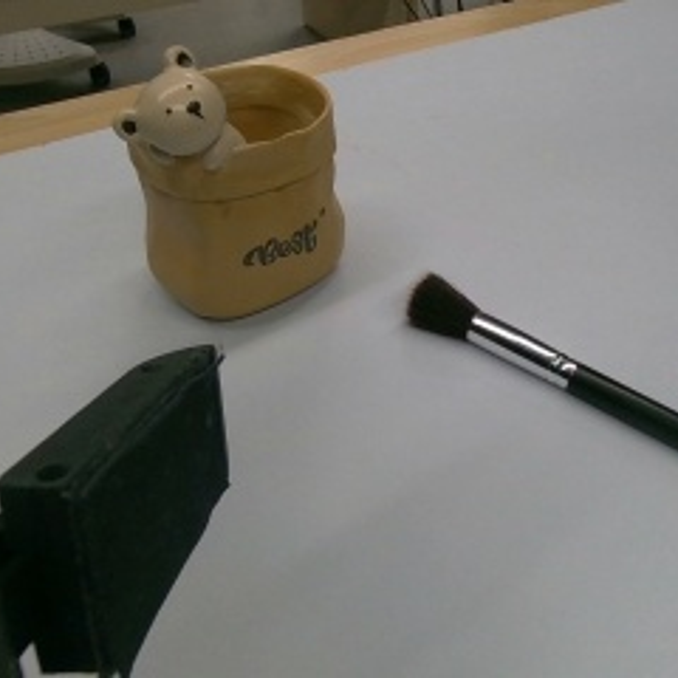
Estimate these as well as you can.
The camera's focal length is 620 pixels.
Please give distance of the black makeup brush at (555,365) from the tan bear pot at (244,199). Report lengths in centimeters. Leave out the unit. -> 13.2
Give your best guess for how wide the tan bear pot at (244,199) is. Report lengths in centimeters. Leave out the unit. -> 7.3
